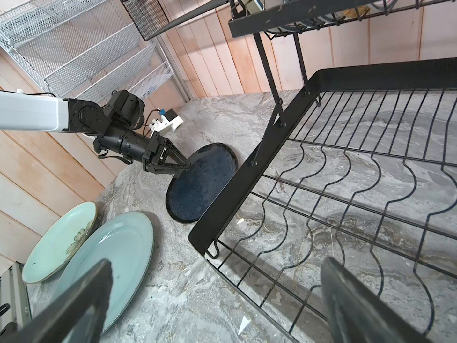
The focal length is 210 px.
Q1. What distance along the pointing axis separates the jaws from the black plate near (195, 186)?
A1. approximately 32.0 centimetres

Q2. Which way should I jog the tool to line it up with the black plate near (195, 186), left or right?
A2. left

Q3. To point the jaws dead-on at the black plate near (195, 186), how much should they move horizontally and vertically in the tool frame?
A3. left by 4.0 centimetres; down by 19.3 centimetres

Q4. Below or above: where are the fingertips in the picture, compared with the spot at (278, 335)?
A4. above

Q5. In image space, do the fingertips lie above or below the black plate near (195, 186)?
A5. below

